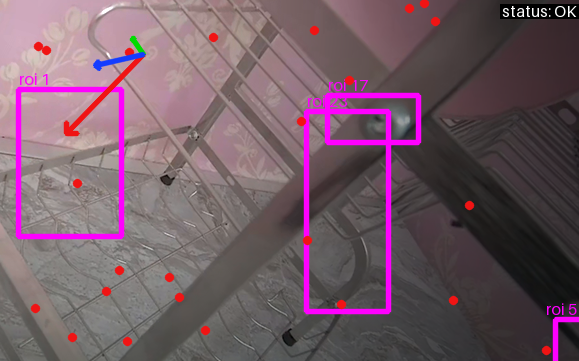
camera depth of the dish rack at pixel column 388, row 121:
0.11 metres
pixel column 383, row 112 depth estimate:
0.11 metres
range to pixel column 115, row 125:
0.52 metres
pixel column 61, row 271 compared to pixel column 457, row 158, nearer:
Pixel column 457, row 158
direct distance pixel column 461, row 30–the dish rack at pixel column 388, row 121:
0.02 metres
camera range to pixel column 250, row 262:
0.14 metres
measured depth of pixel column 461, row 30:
0.10 metres
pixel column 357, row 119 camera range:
0.11 metres
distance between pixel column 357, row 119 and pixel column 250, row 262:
0.05 metres
